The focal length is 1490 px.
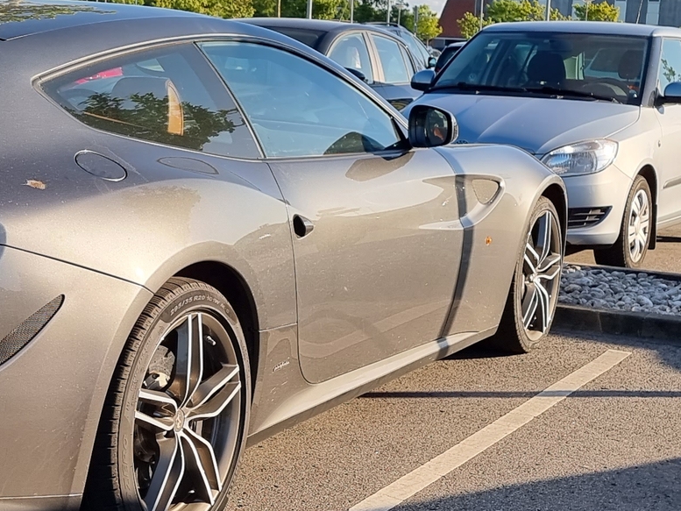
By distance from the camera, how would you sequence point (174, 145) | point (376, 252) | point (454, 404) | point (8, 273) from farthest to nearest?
point (454, 404), point (376, 252), point (174, 145), point (8, 273)

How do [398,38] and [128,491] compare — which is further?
[398,38]

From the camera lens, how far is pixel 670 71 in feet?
34.0

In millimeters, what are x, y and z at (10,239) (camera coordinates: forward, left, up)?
(3304, 744, 36)

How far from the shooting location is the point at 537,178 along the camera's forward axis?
21.5 feet

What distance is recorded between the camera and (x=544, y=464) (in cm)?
510

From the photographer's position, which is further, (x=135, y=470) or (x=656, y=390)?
(x=656, y=390)

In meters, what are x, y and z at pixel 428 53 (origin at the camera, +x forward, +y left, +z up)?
(13.74, -0.78, 1.83)

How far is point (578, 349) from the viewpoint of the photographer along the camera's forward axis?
7068 millimetres

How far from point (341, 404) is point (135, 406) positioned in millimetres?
1700

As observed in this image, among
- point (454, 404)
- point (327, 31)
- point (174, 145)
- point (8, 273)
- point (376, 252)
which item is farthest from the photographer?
point (327, 31)

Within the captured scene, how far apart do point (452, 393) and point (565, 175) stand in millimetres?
3112

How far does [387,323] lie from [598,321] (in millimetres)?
2646

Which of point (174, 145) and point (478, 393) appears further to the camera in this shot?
point (478, 393)

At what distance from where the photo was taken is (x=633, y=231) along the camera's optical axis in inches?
370

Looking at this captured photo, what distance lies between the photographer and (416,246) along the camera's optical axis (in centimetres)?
519

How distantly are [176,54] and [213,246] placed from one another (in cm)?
76

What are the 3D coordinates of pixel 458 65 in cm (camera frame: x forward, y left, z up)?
(1045, -80, 131)

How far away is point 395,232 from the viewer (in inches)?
198

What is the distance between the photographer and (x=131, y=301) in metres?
3.59

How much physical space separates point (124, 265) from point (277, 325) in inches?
33.0

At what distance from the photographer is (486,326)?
20.2 feet

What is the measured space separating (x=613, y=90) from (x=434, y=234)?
16.0 feet
